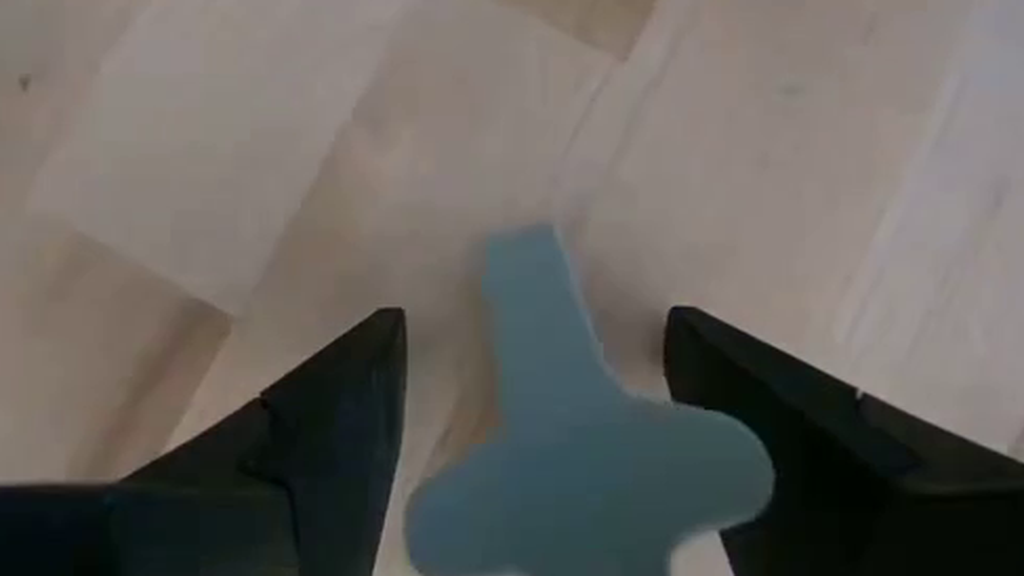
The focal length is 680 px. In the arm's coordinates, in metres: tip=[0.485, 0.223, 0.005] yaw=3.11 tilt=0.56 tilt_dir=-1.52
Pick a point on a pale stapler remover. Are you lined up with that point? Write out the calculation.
Pale stapler remover: at (564, 438)
Spot straight below the gripper: (548, 332)
Gap right in the picture: about -0.001 m
Gap up in the picture: about -0.012 m
Picture right, in the arm's axes = (cos(yaw), sin(yaw)) = (cos(3.11), sin(3.11)) = (-1.000, 0.032)
Picture up, in the arm's axes = (-sin(yaw), cos(yaw)) = (-0.032, -1.000)
Move = gap right * picture right + gap up * picture up = -0.001 * (-1.000, 0.032) + (-0.012) * (-0.032, -1.000) = (0.001, 0.012) m
New position = tip + move = (0.485, 0.223) + (0.001, 0.012) = (0.486, 0.235) m
Length of the move = sqrt(0.001^2 + 0.012^2) = 0.012 m
Lined up (within 0.02 m)? 0.012 < 0.02, so yes
